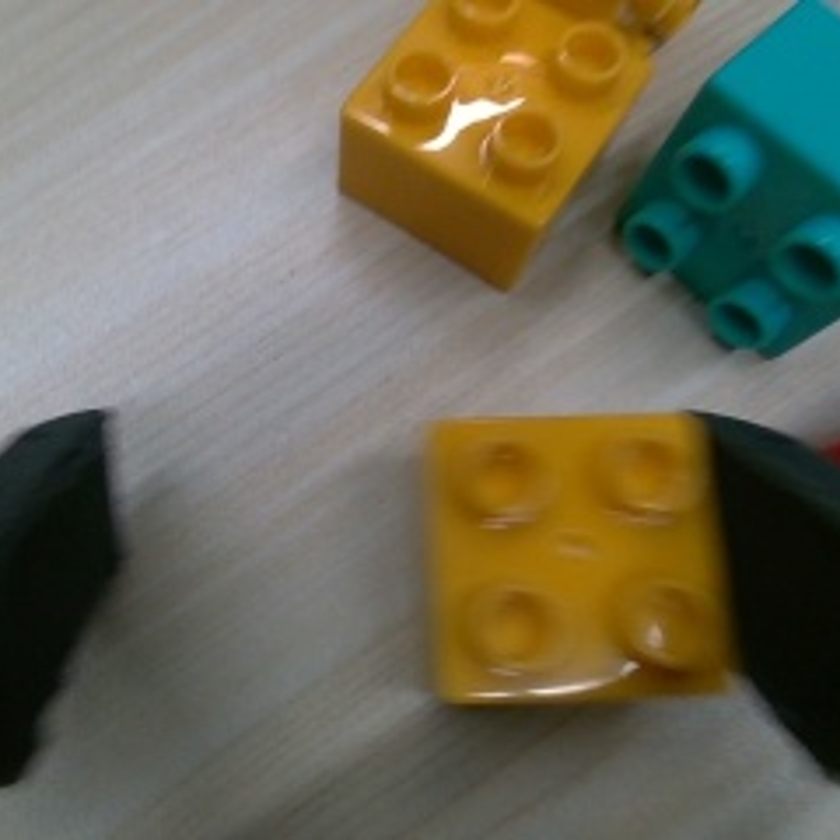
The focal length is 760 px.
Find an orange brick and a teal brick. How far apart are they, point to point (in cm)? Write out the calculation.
Orange brick: pixel (575, 561), depth: about 8.7 cm
Teal brick: pixel (824, 173), depth: about 8.4 cm
Offset in the image plane: about 5.1 cm
Depth offset = 8.7 - 8.4 = 0.3 cm
Straight-line distance = sqrt(offset in the image plane^2 + depth offset^2) = sqrt(5.1^2 + 0.3^2) = 5.1 cm
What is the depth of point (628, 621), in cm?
8.3
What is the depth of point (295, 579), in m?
0.103
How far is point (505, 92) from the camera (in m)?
0.101
